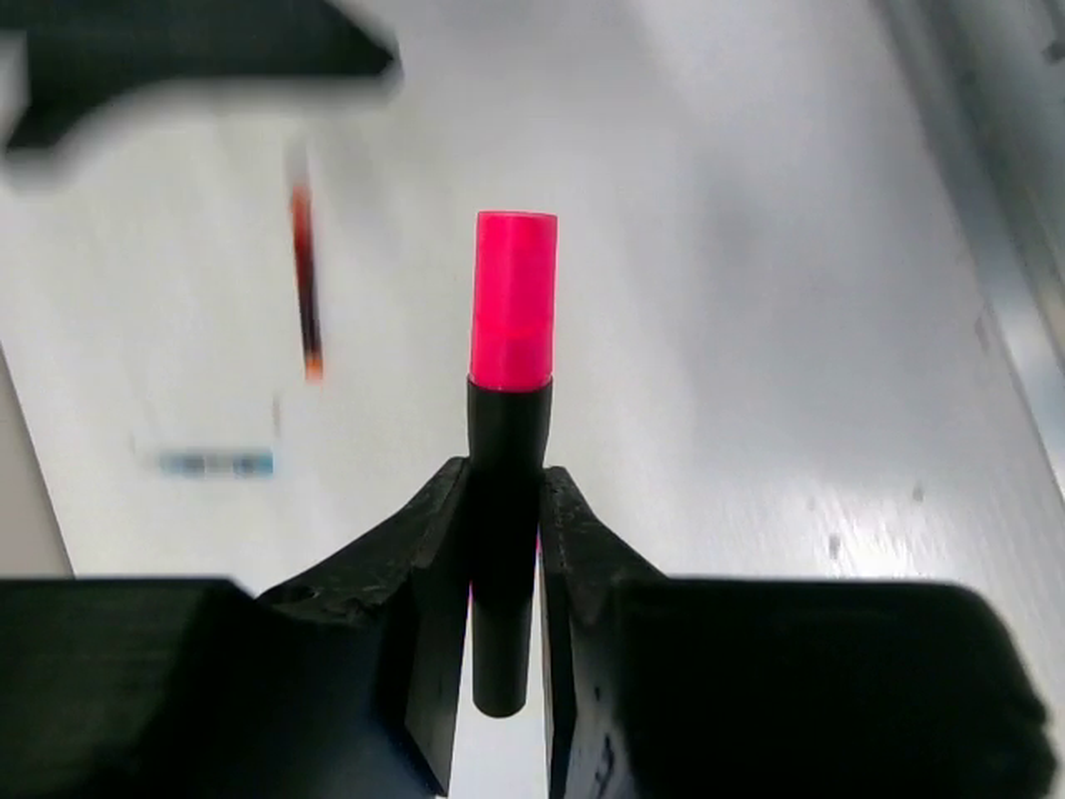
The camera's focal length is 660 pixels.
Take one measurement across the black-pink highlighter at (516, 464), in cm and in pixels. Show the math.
True size ≈ 1.4 cm
Edge pixels: (472, 463), (541, 465)
Size in pixels = sqrt((541 - 472)^2 + (465 - 463)^2) = 69 px
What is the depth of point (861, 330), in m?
0.27
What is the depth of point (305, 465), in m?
0.42
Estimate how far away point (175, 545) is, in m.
0.50
